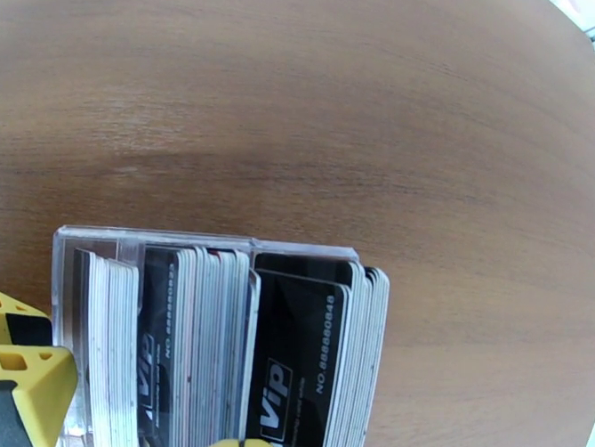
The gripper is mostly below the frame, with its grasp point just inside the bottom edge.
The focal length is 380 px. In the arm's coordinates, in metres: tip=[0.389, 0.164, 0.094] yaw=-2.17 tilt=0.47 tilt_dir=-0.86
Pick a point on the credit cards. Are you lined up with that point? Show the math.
Credit cards: pixel (294, 364)
Where the gripper would land: (252, 414)
Gap right in the image ~ 0.012 m
Gap up in the image ~ 0.016 m
Image right, in the arm's axes = (cos(yaw), sin(yaw)) = (cos(-2.17), sin(-2.17)) = (-0.564, -0.826)
Image up, in the arm's axes = (-sin(yaw), cos(yaw)) = (0.826, -0.564)
Move = gap right * image right + gap up * image up = 0.012 * (-0.564, -0.826) + 0.016 * (0.826, -0.564) = (0.006, -0.019) m
New position = tip + move = (0.389, 0.164) + (0.006, -0.019) = (0.395, 0.145) m
Length of the move = sqrt(0.006**2 + (-0.019)**2) = 0.01992 m
Lined up (within 0.02 m)? 0.01992 < 0.02, so yes
